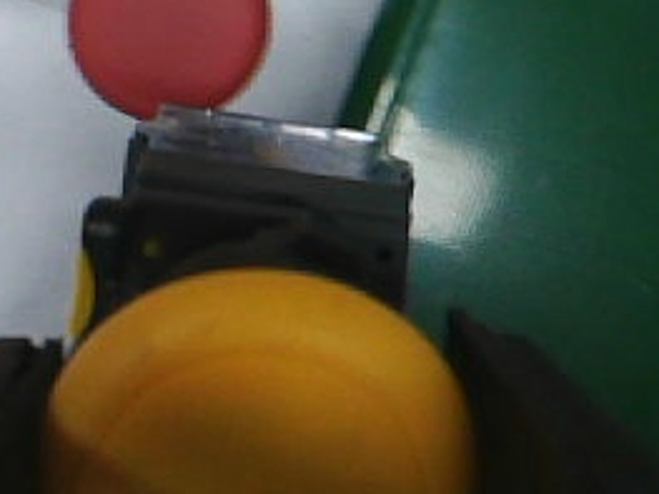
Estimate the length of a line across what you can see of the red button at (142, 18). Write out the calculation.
Real size ≈ 3.6 cm
Edge pixels: (71, 18), (266, 18)
Size in pixels = 266 - 71 = 195 px
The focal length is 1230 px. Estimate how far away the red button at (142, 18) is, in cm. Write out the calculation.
Depth = focal length × real size / size in pixels = 1230 × 3.6 / 195 = 22.7 cm
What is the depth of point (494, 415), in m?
0.113
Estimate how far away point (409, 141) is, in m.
0.238
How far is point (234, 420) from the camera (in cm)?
10.6
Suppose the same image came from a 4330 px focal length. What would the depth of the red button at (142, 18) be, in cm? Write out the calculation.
Depth = focal length × real size / size in pixels = 4330 × 3.6 / 195 = 79.9 cm
